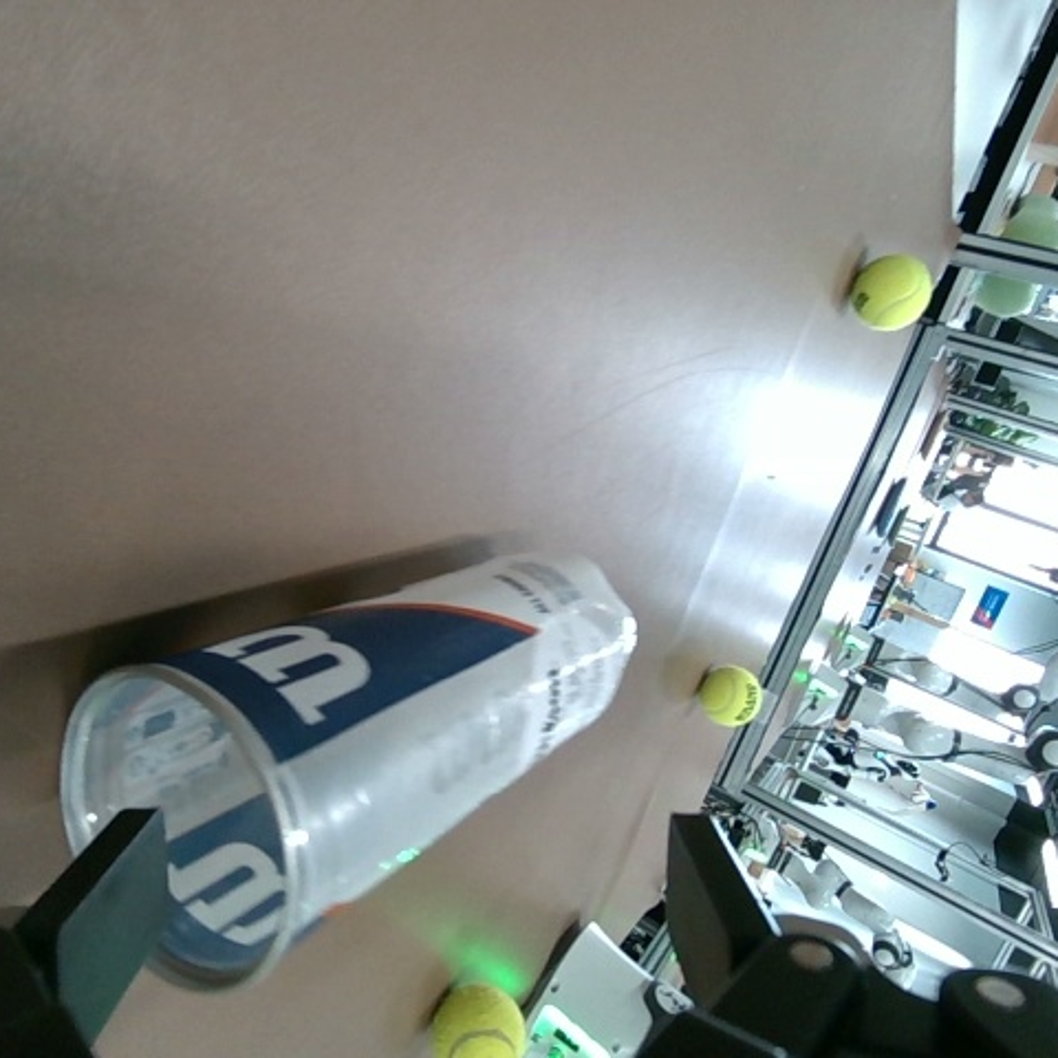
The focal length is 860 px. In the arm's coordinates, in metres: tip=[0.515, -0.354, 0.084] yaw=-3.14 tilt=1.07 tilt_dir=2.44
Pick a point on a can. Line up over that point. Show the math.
Can: at (303, 750)
Spot straight below the gripper: (262, 758)
Error right in the picture ≈ 0.008 m
Error up in the picture ≈ -0.004 m
Picture right, in the arm's axes = (cos(yaw), sin(yaw)) = (cos(-3.14), sin(-3.14)) = (-1.000, -0.002)
Picture up, in the arm's axes = (-sin(yaw), cos(yaw)) = (0.002, -1.000)
Move = error right · picture right + error up · picture up = 0.008 · (-1.000, -0.002) + (-0.004) · (0.002, -1.000) = (-0.008, 0.004) m
Goal = tip + move = (0.515, -0.354) + (-0.008, 0.004) = (0.507, -0.350) m
Distance to move = √((-0.008)² + 0.004²) = 0.009 m
Lined up before the move (within 0.02 m)? 0.009 < 0.02, so yes
